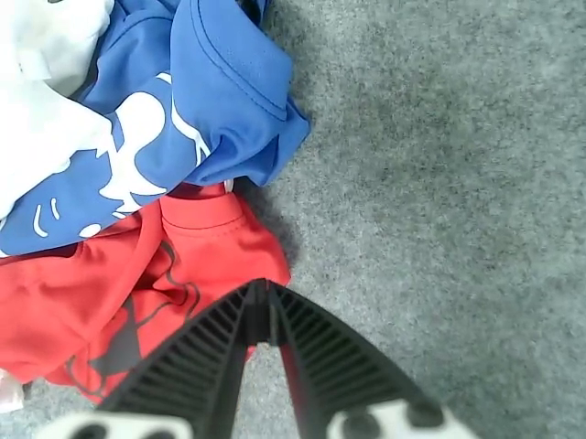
Straight-line distance, the point at [495, 201] to the point at [81, 112]? Report lengths in cm. Number only.
22.3

Straight-line distance, the point at [409, 280] to the point at [296, 313]? Report lengths in cm. Number only.
14.4

Straight-line distance, the point at [375, 55] to the point at [251, 171]? Report lengths in cm. Number only.
10.1

Find the distance between the point at [296, 313] and the camera. Report lengths in cm. Number only.
11.3

What's the camera's distance to the point at [81, 112]? Report lengths in cm. Number only.
20.3

